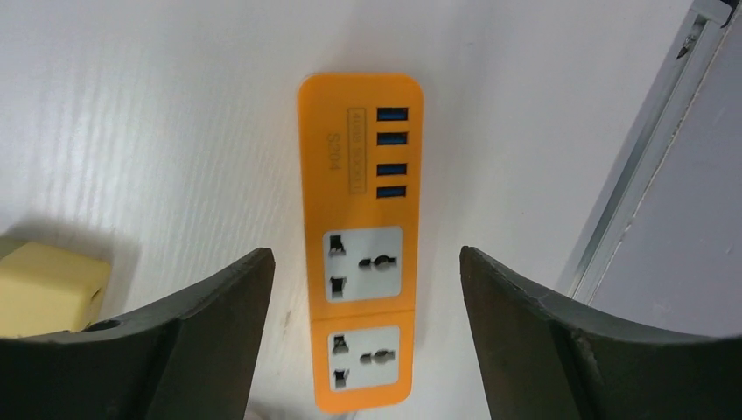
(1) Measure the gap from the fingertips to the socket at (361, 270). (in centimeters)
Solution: The gap is 2.2 centimetres.
